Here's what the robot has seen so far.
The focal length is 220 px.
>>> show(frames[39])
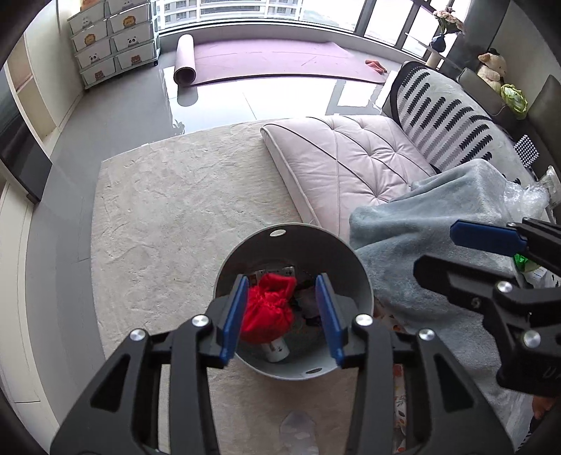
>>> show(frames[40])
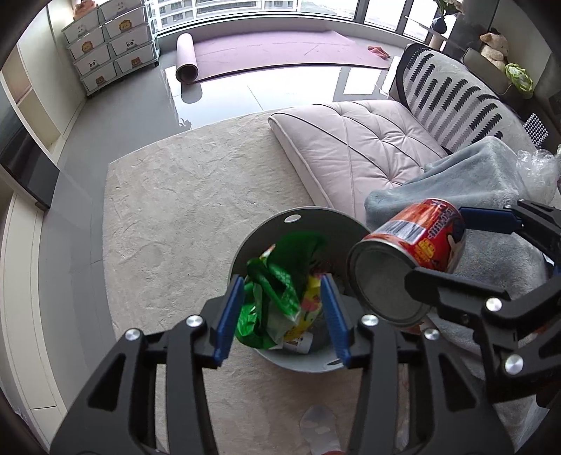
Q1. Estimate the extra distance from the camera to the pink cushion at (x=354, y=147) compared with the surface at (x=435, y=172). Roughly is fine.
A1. My estimate is 21 cm.

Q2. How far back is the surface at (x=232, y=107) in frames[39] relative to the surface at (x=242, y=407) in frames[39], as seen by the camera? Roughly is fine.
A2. It's 48 cm farther away.

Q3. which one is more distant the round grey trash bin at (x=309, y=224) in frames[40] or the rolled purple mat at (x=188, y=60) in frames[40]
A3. the rolled purple mat

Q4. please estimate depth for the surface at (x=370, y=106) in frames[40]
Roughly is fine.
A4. The depth is 73 cm.

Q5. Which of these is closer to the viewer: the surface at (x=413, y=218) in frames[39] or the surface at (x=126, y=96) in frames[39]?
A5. The surface at (x=413, y=218) in frames[39] is closest.

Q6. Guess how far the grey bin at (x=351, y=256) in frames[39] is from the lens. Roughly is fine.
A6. Maybe 31 cm.

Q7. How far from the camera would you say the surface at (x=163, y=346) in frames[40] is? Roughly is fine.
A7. The surface at (x=163, y=346) in frames[40] sits about 6 cm away.

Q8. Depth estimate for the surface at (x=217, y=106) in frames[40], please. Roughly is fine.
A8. It's roughly 83 cm from the lens.

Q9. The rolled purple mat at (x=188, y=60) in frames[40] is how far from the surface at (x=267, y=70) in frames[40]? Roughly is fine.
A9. Close to 47 cm.

